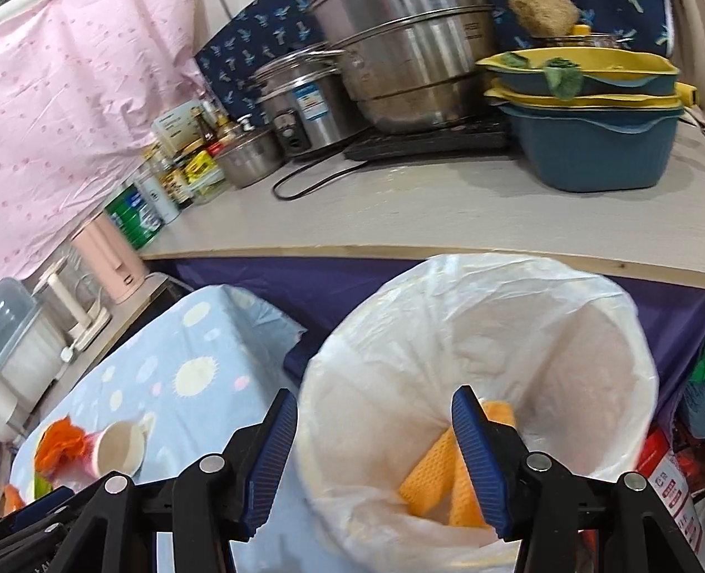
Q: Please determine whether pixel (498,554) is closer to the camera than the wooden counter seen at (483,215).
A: Yes.
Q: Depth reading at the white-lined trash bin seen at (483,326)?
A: 31.5 cm.
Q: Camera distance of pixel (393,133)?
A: 51.4 cm.
